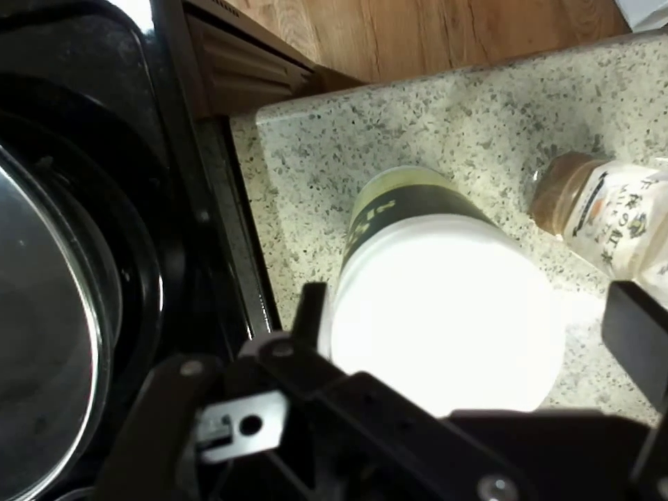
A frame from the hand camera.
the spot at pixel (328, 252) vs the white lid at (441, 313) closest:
the white lid at (441, 313)
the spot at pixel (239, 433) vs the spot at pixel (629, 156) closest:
the spot at pixel (239, 433)
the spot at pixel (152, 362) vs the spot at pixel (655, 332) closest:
the spot at pixel (655, 332)
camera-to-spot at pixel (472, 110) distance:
35.4 cm
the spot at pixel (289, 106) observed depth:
36.7 cm
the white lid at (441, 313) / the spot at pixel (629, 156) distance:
26.5 cm
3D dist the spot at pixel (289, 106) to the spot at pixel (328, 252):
10.9 cm
